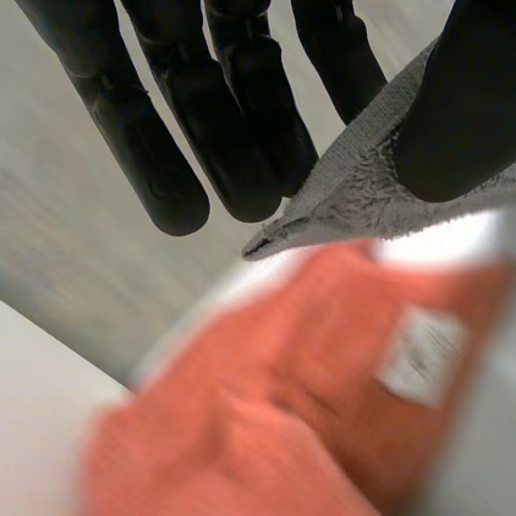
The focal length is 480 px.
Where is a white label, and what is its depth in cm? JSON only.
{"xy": [418, 368], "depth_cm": 26.2}
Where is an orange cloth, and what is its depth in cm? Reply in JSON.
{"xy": [276, 396], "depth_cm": 31.6}
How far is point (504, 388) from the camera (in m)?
0.23
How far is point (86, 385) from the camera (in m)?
0.57
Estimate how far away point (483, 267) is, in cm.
29.3
